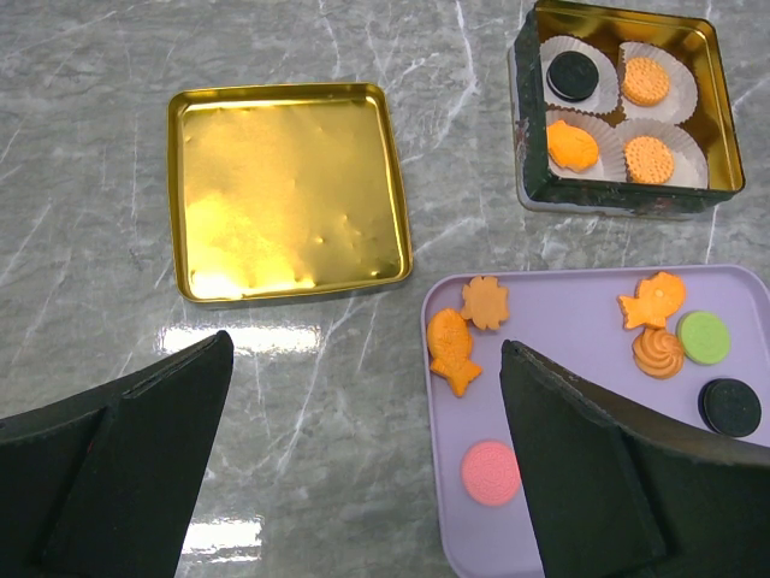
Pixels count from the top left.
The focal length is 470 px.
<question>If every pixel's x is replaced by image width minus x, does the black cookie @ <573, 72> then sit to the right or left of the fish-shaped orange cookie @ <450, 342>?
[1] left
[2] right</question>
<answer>[1] left</answer>
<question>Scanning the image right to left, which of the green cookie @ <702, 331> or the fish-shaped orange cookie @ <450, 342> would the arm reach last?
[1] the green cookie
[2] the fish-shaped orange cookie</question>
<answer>[2] the fish-shaped orange cookie</answer>
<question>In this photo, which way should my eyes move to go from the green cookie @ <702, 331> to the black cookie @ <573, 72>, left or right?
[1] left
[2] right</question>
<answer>[1] left</answer>
